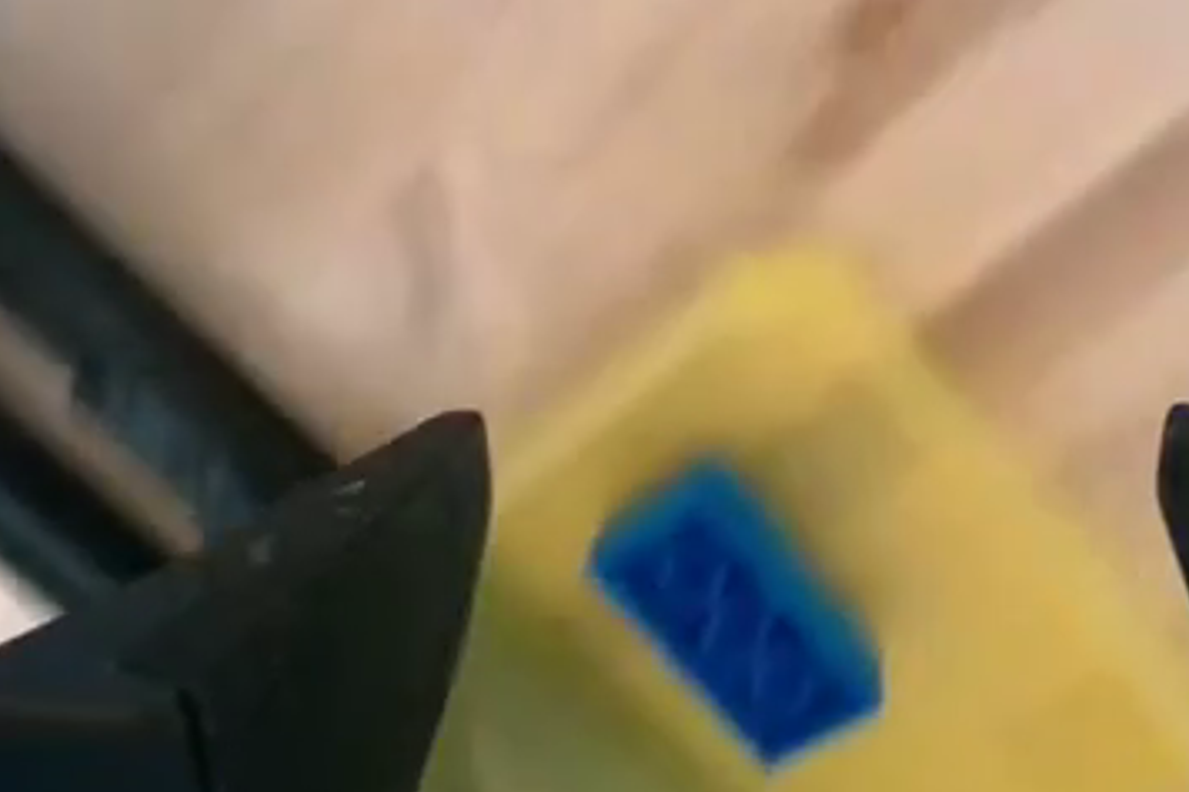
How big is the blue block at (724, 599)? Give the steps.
Real size ≈ 6.5 cm
Endpoints: (645, 500), (830, 733)
Size in pixels = √((830 − 645)² + (733 − 500)²) = 298 px
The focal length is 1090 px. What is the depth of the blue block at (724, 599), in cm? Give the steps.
Depth = focal length × real size ÷ size in pixels = 1090 × 6.5 ÷ 298 = 23.8 cm
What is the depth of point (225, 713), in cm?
6.2
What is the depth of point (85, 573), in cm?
25.8
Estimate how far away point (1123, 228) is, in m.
0.22
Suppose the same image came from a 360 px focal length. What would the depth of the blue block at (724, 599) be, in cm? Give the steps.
Depth = focal length × real size ÷ size in pixels = 360 × 6.5 ÷ 298 = 7.9 cm
